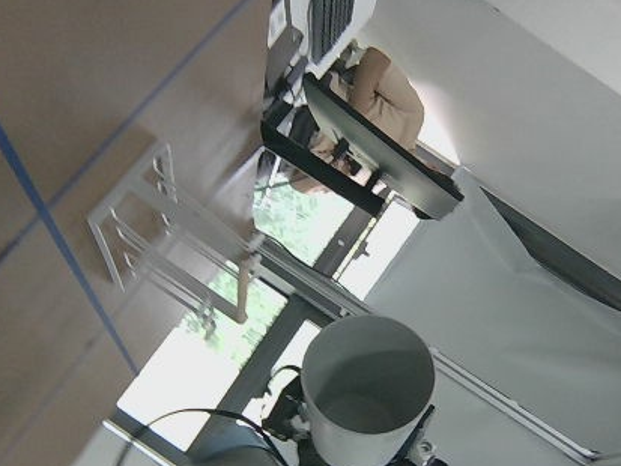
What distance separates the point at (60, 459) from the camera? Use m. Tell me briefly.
The camera sees the point at (60, 459) at a depth of 1.29m.

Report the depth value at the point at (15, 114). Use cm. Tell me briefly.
The point at (15, 114) is at a depth of 58cm.

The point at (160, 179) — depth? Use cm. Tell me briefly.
Seen from the camera, the point at (160, 179) lies at a depth of 91cm.

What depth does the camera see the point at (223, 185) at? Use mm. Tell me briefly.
The camera is separated from the point at (223, 185) by 1199mm.

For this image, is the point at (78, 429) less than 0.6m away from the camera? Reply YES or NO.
NO

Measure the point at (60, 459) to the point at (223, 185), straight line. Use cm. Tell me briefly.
Straight-line distance, the point at (60, 459) to the point at (223, 185): 59cm.

